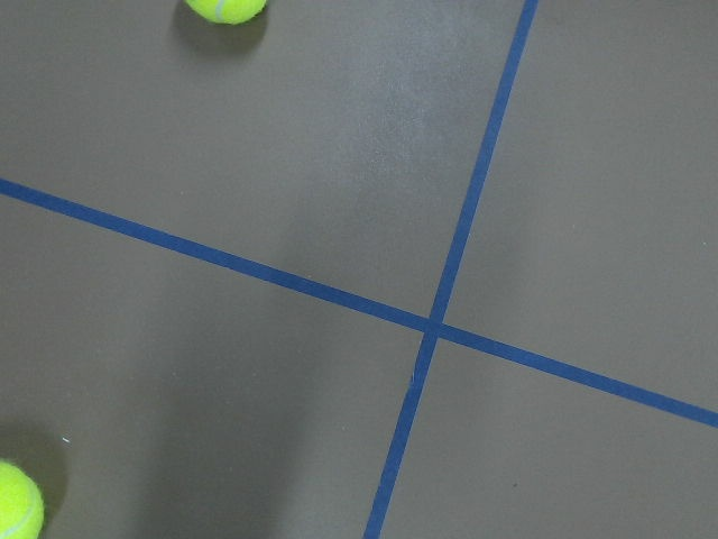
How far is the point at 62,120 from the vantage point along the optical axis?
0.366 m

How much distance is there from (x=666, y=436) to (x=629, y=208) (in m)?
0.165

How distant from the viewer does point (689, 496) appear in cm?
35.8

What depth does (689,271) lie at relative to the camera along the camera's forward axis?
1.256ft

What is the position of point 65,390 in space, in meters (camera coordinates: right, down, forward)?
(-0.193, 0.081, 0.339)

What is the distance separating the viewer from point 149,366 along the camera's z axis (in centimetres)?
34.6

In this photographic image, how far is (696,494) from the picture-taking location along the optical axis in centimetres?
35.9

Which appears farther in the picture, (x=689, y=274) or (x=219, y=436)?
(x=689, y=274)

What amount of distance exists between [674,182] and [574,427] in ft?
0.656

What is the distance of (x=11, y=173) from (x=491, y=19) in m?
0.370

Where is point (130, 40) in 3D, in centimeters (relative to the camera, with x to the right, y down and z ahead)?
(-16.8, -16.6, 37.9)

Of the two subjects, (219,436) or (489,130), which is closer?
(219,436)

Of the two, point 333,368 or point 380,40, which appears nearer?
point 333,368

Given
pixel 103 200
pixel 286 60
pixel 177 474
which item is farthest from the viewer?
pixel 286 60

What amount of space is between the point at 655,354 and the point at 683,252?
0.263 feet

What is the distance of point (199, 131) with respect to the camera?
372 mm

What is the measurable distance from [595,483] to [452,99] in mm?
292

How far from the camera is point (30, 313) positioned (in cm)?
34.5

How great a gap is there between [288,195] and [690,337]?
0.308 m

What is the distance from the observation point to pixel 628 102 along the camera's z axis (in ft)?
1.312

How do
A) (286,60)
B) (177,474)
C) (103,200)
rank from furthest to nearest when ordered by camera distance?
1. (286,60)
2. (103,200)
3. (177,474)

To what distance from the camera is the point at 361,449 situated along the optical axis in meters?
0.347

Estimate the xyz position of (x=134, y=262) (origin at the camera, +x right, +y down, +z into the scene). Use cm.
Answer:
(-15.4, -0.4, 35.5)
